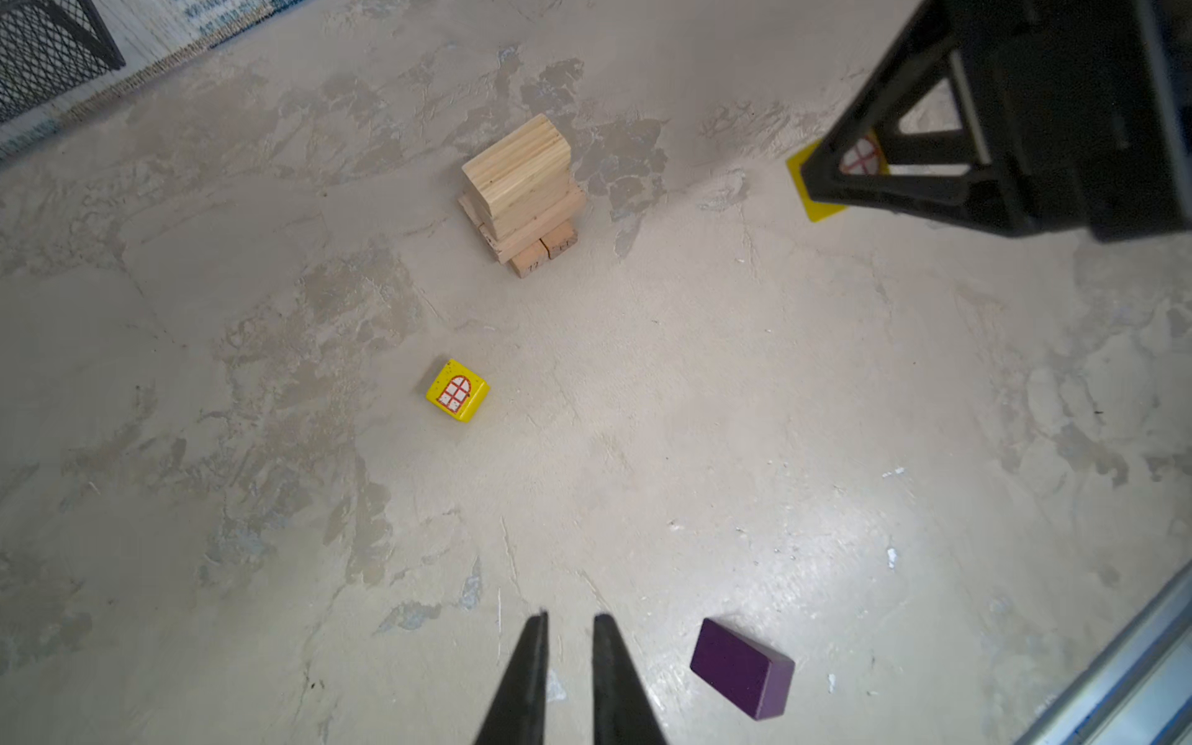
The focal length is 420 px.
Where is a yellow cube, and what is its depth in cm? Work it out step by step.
Location: (457, 392)
Edges: (437, 377), (479, 405)
Span in pixels = √((479 − 437)² + (405 − 377)²) = 50 px
Actual span ≈ 3.2 cm
Distance from the camera = focal length × actual span / span in pixels = 420 × 3.2 / 50 = 26.9 cm
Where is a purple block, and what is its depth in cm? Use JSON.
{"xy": [742, 668], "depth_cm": 23.3}
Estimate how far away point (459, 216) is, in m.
0.319
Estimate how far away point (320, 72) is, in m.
0.350
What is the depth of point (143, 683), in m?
0.251
